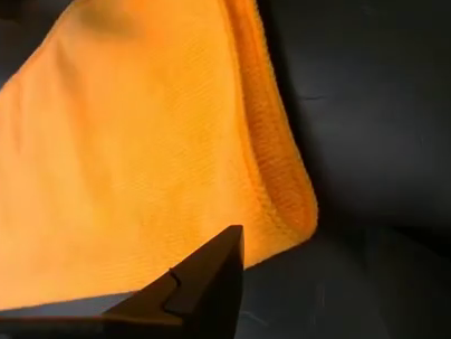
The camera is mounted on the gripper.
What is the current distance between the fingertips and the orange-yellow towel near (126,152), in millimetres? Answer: It measures 109 millimetres.
